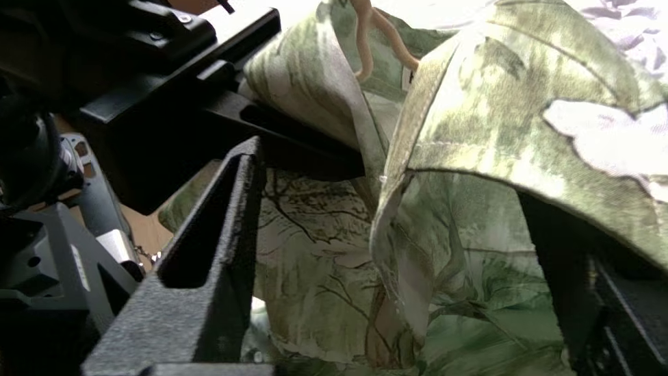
[request] Can you estimate how far the point at (64,277) is from the point at (292,235)? Use cm. Just the number.
[reply] 19.7
[request] So how far is the point at (74,69) from the point at (105,279)? Use cm. Just the number.
[reply] 27.0
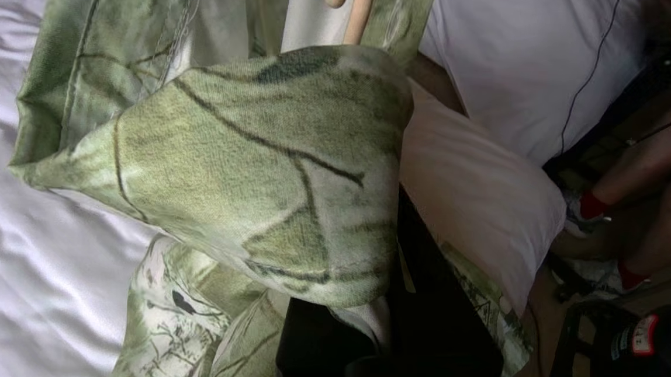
[request] Can you estimate how far the point at (435,108) is from the point at (632,197)? Use cm. Just the number.
[reply] 100.8
[request] So how far is the point at (665,219) from the point at (635,161)? Use cm. Just the number.
[reply] 28.8
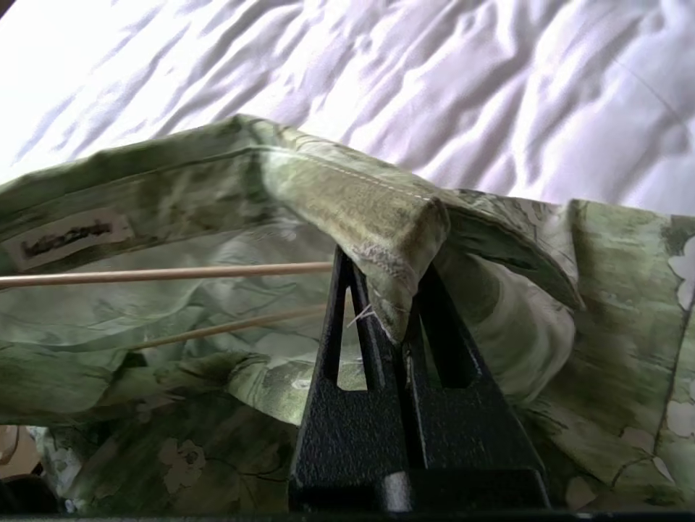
[request] Can you estimate how far the point at (348,65) is from the point at (129,106)? Use cm. Just the number.
[reply] 23.5
[request] So how far is the point at (687,259) from the point at (629,172)? Use cm. Just the number.
[reply] 6.4
